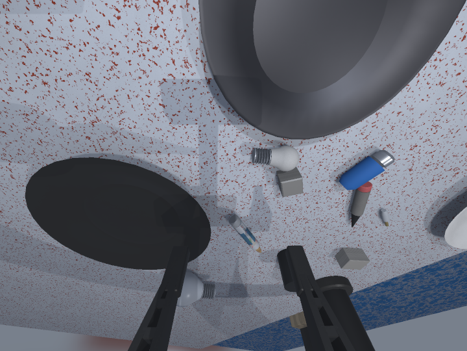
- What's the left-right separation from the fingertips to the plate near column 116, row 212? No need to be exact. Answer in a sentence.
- For the fingers to line up with the plate near column 116, row 212, the hand should shift 17 cm to the left.
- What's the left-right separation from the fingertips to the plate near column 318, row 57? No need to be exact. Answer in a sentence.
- For the fingers to line up with the plate near column 318, row 57, the hand should shift 7 cm to the right.
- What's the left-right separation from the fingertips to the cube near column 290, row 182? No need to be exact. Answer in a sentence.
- For the fingers to line up with the cube near column 290, row 182, the hand should shift 6 cm to the right.
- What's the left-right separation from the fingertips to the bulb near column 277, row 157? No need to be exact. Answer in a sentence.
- For the fingers to line up with the bulb near column 277, row 157, the hand should shift 4 cm to the right.
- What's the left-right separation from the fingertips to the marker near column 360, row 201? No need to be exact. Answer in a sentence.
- For the fingers to line up with the marker near column 360, row 201, the hand should shift 16 cm to the right.
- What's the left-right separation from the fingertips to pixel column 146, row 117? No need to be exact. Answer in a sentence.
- For the fingers to line up with pixel column 146, row 117, the hand should shift 9 cm to the left.
